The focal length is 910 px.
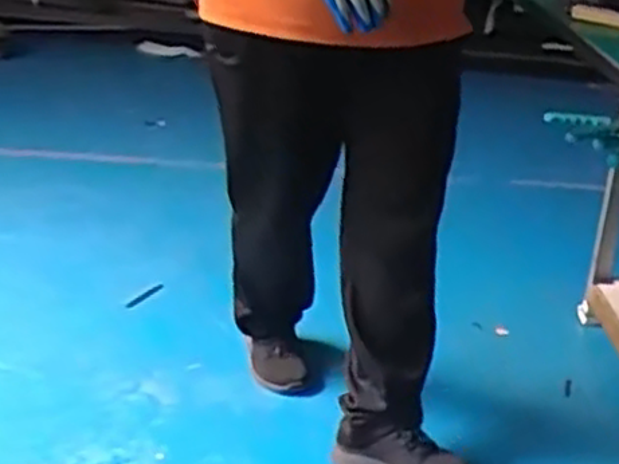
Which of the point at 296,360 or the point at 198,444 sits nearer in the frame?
the point at 198,444

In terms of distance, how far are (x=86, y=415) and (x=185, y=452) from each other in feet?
0.648

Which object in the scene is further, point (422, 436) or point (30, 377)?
point (30, 377)

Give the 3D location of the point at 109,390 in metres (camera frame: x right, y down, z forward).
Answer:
(-0.342, 0.280, 1.670)

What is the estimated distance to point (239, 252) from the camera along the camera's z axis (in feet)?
5.618

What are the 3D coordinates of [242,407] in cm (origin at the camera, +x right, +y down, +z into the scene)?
(-11.7, 31.6, 167.3)

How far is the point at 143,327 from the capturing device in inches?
75.40

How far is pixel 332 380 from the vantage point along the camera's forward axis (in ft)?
5.717

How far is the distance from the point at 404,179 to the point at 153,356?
25.30 inches

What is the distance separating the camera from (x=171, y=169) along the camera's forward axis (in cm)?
264.1

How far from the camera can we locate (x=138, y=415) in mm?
1634

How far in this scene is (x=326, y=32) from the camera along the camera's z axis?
1205 mm

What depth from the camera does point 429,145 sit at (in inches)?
55.49

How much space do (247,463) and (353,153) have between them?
525mm

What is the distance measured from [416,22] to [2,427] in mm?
911

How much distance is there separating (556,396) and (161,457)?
778 mm

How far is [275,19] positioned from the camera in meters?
1.259

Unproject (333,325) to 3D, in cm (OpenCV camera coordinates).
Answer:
(4.8, 18.1, 178.4)

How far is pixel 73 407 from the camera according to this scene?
63.87 inches

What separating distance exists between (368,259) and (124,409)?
1.668 ft

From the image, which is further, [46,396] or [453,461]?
[46,396]
